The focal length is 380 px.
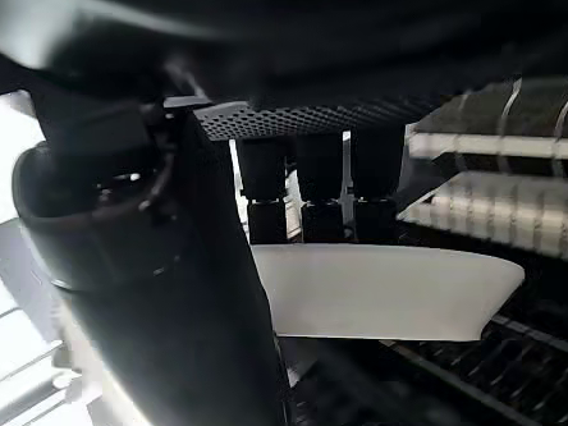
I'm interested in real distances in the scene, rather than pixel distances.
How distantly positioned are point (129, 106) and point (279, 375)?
0.060 m

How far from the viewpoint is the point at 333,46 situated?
50 millimetres

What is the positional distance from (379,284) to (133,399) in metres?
0.081

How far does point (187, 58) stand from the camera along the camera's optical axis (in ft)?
0.162

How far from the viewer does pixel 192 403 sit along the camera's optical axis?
0.070 meters

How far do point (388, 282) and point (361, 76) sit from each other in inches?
3.31

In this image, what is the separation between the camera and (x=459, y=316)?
127 millimetres

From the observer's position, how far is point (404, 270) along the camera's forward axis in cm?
12.3

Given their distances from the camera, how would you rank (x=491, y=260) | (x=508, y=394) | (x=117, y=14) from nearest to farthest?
(x=117, y=14), (x=491, y=260), (x=508, y=394)

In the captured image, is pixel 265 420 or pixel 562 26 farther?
pixel 265 420

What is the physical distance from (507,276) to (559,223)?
362mm

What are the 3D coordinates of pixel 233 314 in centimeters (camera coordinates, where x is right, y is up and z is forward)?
(-0.9, -1.7, 6.5)

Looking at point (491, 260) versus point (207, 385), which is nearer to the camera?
point (207, 385)

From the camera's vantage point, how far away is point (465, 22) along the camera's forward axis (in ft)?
0.161

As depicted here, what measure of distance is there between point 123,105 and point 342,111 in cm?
7.5

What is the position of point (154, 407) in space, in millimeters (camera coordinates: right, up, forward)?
(-25, -37, 70)

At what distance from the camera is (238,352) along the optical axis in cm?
6.8

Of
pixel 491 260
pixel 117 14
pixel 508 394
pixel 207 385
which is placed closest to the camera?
pixel 117 14

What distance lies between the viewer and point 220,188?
0.211ft

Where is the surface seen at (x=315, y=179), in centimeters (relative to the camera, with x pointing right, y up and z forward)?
(1.2, 1.2, 14.8)

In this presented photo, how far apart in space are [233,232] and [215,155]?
0.043ft

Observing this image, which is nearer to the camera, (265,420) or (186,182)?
(186,182)

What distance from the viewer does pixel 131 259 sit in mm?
54
